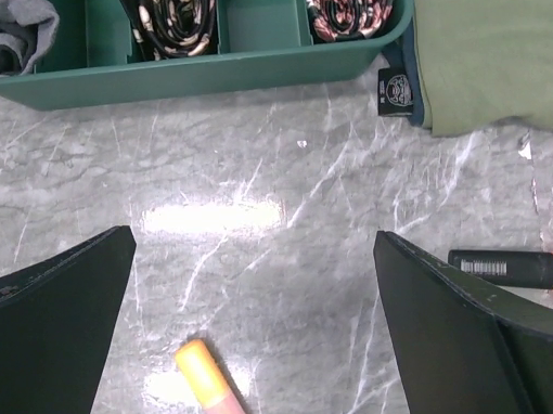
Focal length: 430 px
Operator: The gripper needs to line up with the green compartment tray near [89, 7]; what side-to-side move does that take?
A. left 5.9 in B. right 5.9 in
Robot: A
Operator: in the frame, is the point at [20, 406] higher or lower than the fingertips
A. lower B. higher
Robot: A
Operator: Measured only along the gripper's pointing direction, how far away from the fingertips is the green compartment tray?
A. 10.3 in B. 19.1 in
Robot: A
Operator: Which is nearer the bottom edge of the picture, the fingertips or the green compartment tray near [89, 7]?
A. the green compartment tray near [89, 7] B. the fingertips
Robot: B
